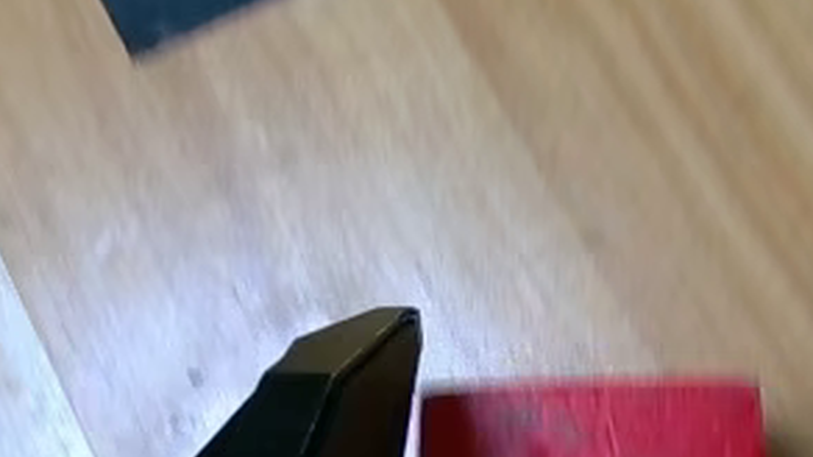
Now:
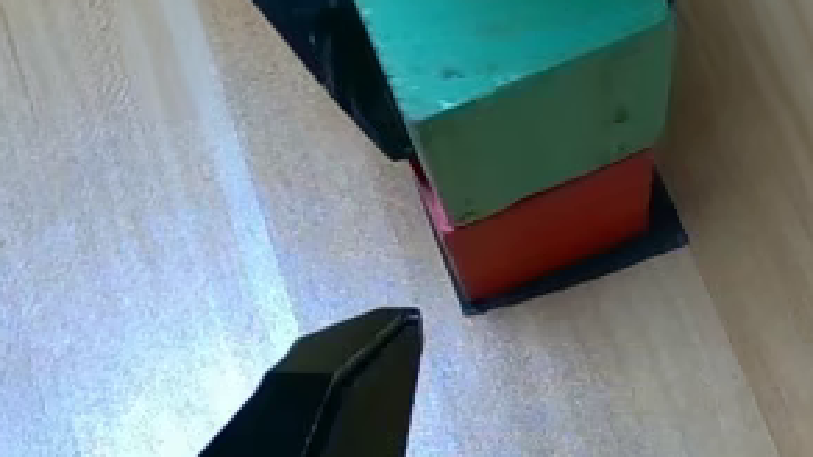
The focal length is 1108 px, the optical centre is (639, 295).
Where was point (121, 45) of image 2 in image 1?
out of view
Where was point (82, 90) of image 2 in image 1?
out of view
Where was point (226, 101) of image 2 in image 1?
out of view
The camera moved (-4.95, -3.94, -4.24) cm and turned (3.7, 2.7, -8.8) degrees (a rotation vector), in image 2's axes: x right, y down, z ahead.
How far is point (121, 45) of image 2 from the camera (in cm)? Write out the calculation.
Match in image 1: out of view, so can't triangulate
Estimated depth ~ 23.8 cm
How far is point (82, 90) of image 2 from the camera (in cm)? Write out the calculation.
Match in image 1: out of view, so can't triangulate
Estimated depth ~ 23.3 cm
